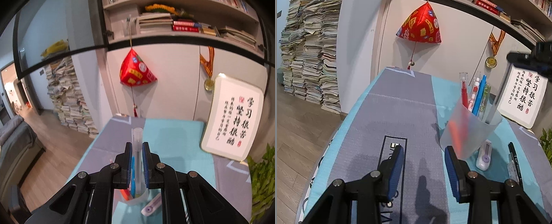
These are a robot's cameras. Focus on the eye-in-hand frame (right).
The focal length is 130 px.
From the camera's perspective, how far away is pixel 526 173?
195mm

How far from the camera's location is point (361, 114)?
24.4 centimetres

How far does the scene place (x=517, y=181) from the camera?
167 millimetres

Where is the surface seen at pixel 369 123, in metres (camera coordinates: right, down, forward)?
(-0.082, 0.021, 0.231)

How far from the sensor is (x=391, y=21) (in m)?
0.522

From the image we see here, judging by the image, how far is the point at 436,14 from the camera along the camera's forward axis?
480mm

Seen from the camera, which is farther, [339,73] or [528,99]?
[339,73]

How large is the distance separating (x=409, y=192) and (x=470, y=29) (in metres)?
0.676

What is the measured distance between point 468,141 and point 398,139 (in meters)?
0.116

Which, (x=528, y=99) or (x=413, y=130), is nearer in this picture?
(x=413, y=130)

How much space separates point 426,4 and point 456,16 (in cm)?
15.4

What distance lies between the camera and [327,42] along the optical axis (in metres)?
0.613

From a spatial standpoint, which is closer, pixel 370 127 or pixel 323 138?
pixel 370 127

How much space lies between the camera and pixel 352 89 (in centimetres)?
71.1

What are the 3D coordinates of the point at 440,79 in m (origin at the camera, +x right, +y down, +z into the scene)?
(0.095, -0.119, 0.463)

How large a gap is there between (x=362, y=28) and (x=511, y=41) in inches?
30.18

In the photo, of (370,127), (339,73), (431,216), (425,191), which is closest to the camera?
(431,216)

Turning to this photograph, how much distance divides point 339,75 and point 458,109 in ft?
2.418

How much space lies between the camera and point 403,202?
13.6 cm

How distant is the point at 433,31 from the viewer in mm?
459

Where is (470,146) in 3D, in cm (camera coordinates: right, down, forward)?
(8.3, 5.1, 17.8)

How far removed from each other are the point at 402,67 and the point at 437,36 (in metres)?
0.252

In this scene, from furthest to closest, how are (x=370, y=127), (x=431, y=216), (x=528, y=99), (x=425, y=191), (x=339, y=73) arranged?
(x=339, y=73), (x=528, y=99), (x=370, y=127), (x=425, y=191), (x=431, y=216)
